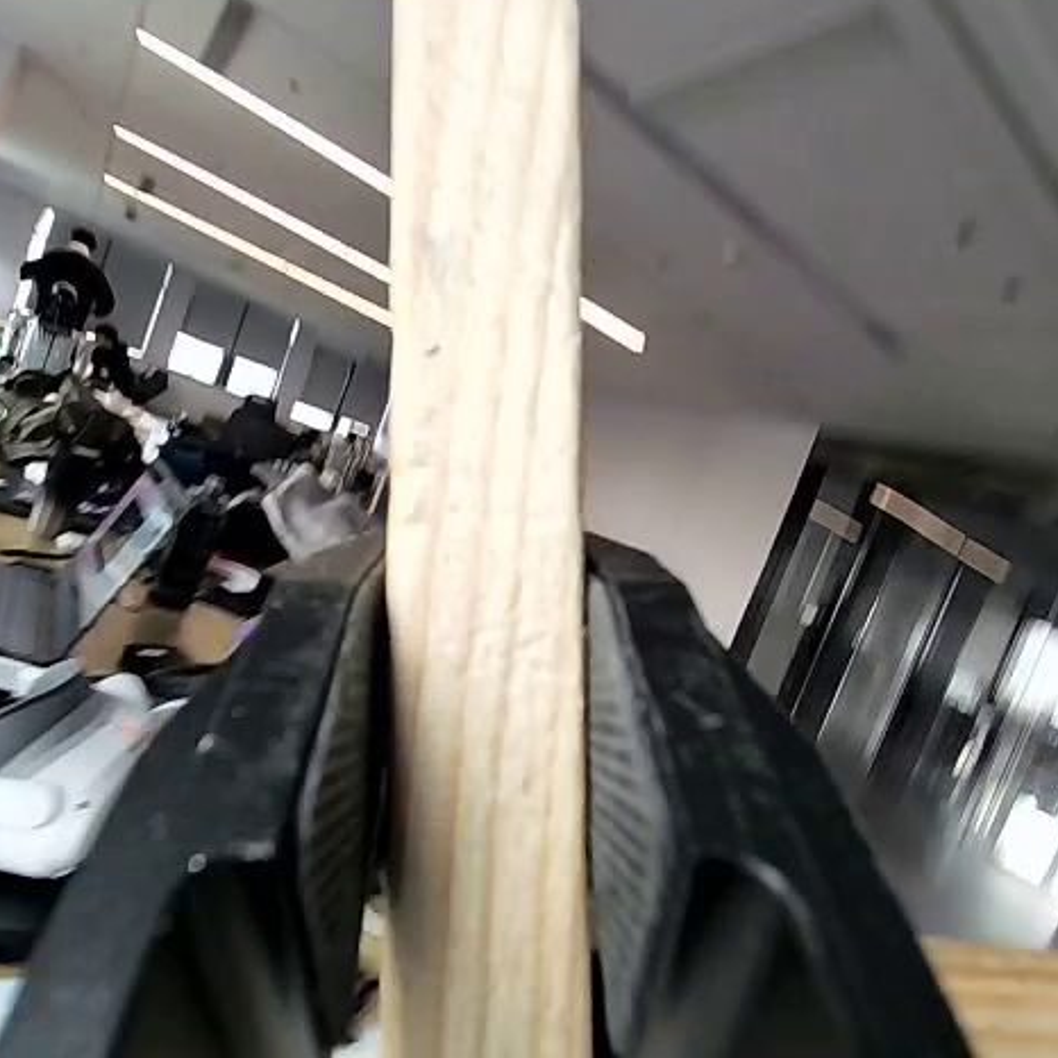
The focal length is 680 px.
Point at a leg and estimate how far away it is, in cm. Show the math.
Pixel: (486, 309)
Edge pixels: (389, 513), (580, 513)
Size in the image = 580 − 389 = 191 px
Actual size ≈ 2.2 cm
Distance = focal length × actual size ÷ size in the image = 680 × 2.2 ÷ 191 = 7.8 cm
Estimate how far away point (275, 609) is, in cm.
7.3
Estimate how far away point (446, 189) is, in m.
0.084
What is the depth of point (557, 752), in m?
0.074
